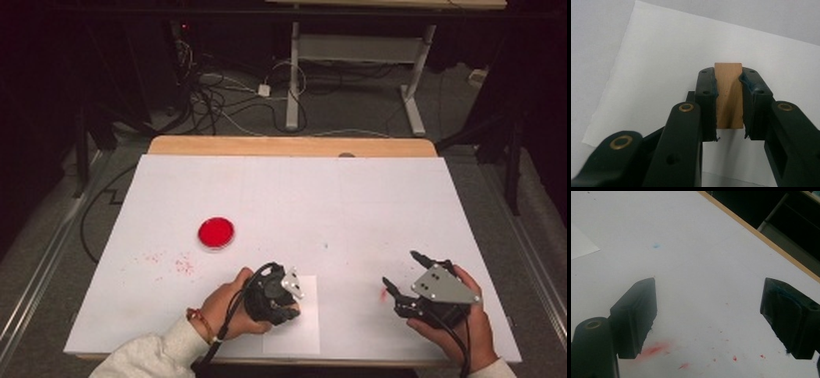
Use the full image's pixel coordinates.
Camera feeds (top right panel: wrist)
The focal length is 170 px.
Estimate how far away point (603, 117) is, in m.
0.108
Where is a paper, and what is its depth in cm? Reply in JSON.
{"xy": [650, 58], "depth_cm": 11.4}
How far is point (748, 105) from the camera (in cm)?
8.9
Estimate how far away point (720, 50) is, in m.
0.116
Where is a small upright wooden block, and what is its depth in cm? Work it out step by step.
Position in the image: (729, 94)
Edges: (728, 63), (729, 128)
Size in pixels = sqrt((729 - 728)**2 + (128 - 63)**2) = 65 px
True size ~ 3.9 cm
Distance from the camera = focal length * true size / size in pixels = 170 * 3.9 / 65 = 10.2 cm
